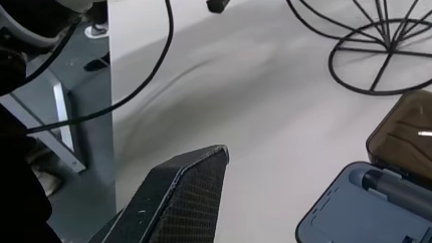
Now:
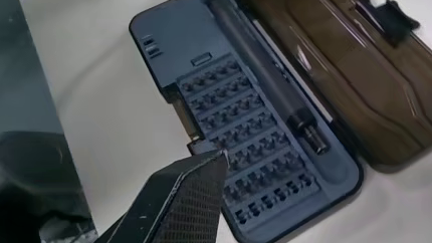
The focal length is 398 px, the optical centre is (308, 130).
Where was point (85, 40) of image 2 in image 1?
hidden
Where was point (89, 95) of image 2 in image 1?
hidden
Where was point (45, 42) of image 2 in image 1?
[126, 185]
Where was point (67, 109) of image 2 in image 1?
out of view
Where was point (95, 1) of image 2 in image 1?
[171, 147]
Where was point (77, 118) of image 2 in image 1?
out of view
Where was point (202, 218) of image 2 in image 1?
on the gripper
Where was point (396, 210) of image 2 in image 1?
out of view
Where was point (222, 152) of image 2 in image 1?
on the gripper
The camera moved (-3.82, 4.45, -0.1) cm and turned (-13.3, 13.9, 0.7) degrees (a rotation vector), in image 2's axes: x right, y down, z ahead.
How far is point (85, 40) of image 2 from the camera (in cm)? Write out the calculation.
Match in image 1: hidden, so can't triangulate
Depth by eye ≈ 30.8 cm
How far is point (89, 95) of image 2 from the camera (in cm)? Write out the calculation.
Match in image 1: hidden, so can't triangulate
Depth by eye ≈ 28.2 cm
